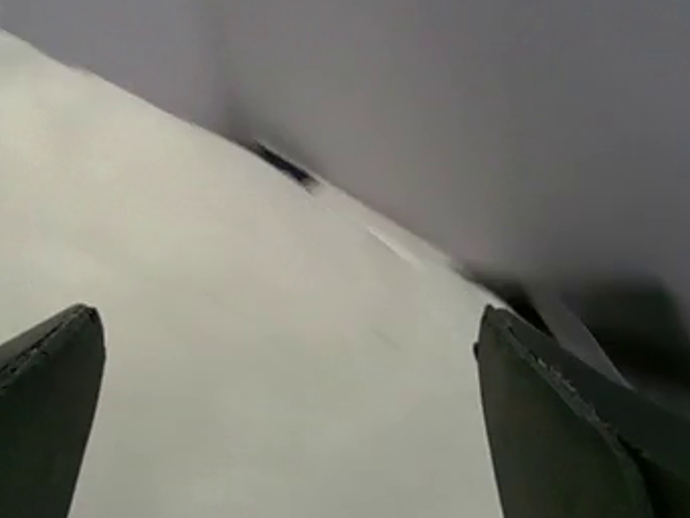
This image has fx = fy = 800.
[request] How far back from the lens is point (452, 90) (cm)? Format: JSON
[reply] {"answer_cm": 68.0}
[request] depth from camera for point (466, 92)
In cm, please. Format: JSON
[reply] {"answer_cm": 66.8}
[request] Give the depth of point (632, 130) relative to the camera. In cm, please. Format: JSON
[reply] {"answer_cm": 56.0}
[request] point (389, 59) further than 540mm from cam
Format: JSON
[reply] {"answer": true}
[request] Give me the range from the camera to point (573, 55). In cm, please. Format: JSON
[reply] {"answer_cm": 56.2}
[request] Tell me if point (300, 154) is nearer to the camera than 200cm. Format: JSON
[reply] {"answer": true}
